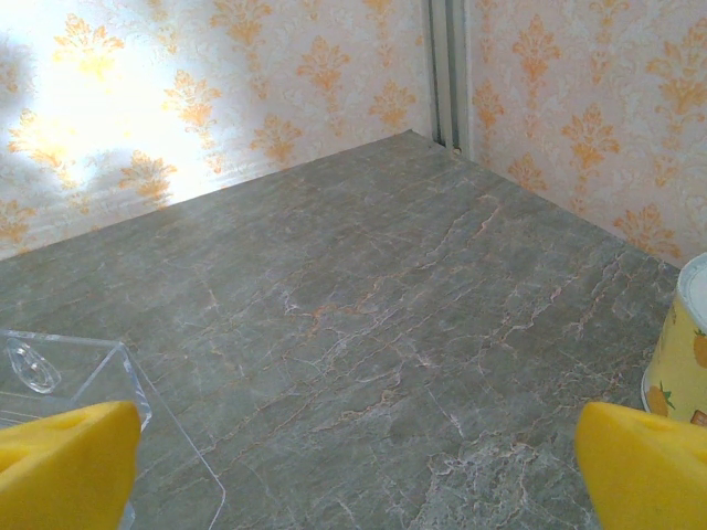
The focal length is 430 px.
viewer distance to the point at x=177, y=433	225 millimetres.
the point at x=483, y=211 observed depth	352 millimetres.
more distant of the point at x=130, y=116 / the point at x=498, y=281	The point at x=130, y=116.
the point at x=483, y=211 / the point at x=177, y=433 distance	269 millimetres.
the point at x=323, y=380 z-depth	237 millimetres.
